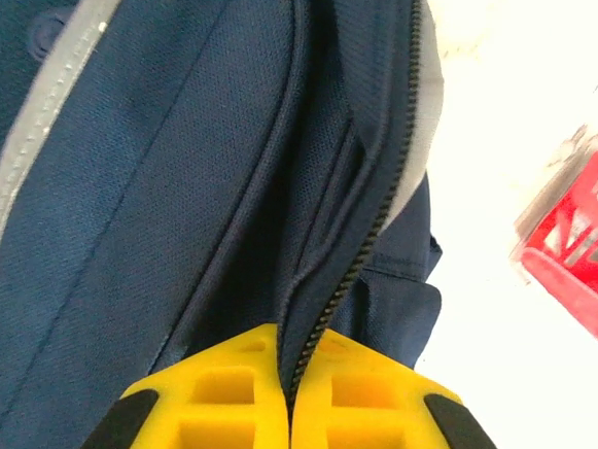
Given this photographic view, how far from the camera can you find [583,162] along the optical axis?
21.5 centimetres

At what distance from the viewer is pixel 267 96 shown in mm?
94

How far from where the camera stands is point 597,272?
0.687 feet

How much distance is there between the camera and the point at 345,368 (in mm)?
72

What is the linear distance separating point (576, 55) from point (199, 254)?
0.228m

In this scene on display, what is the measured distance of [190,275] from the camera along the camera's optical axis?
0.098 m

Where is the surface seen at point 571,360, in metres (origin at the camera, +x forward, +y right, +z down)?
(0.216, 0.144, 0.072)

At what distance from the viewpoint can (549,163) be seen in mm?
213

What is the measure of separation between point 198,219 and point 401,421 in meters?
0.063

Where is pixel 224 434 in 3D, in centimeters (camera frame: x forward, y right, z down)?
(5.9, -1.1, 3.1)

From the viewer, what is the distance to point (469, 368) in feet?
0.685

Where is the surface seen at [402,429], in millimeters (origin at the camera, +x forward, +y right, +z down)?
(57, 15, 29)

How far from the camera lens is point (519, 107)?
21.0 centimetres

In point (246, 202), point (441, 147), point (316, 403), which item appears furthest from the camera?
point (441, 147)

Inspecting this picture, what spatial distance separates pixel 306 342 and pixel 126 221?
60 mm

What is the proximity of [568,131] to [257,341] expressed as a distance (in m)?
0.213

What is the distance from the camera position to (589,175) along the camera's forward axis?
20.9 centimetres

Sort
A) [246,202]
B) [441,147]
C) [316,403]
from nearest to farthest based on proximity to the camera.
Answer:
[316,403]
[246,202]
[441,147]

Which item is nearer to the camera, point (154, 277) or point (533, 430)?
point (154, 277)

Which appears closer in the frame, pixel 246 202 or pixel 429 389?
pixel 429 389

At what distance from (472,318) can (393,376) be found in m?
0.159

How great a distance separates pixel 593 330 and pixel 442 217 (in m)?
0.097

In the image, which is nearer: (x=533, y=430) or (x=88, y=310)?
(x=88, y=310)
